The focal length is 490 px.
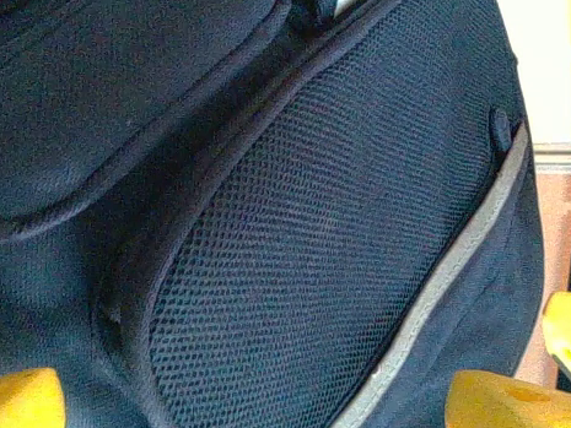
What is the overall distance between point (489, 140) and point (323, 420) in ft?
0.505

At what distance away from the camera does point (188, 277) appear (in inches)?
4.57

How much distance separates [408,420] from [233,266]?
0.123m

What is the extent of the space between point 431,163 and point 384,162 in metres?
0.032

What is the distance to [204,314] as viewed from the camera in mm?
120

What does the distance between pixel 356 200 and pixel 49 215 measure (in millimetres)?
97

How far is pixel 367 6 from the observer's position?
6.58 inches

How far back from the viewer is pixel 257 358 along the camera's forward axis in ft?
0.444

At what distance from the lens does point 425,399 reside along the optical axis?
0.688 ft

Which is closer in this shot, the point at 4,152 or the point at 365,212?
the point at 4,152

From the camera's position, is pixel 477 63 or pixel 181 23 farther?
pixel 477 63

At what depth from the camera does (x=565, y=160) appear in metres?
0.845

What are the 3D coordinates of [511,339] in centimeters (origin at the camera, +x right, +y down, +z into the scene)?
(11.8, 6.6, 26.3)

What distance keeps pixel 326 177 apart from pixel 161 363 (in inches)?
2.89

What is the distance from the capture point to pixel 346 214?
160 mm

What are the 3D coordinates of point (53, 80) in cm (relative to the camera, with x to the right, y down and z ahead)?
(-5.0, -2.9, 10.0)

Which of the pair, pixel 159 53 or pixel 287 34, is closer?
pixel 159 53

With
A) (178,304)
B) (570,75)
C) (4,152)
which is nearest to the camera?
(4,152)

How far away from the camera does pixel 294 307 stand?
0.145 meters

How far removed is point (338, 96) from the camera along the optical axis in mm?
151

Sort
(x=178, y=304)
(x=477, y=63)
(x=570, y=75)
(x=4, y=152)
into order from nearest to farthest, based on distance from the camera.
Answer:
(x=4, y=152) → (x=178, y=304) → (x=477, y=63) → (x=570, y=75)

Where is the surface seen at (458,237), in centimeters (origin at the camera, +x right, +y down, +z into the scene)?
(7.2, 1.0, 21.0)

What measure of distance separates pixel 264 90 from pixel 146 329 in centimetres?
7.3
